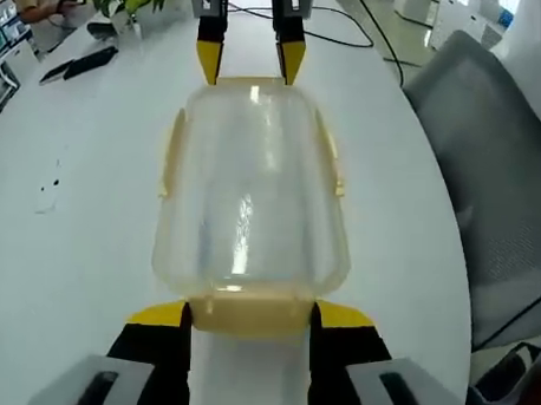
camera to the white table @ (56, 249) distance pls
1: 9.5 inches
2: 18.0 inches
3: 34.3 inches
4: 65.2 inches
1
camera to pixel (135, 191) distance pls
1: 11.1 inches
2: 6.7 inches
1
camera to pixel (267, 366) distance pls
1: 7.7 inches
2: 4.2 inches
1
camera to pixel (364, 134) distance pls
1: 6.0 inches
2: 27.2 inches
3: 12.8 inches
3
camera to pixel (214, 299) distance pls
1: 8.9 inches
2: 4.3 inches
2
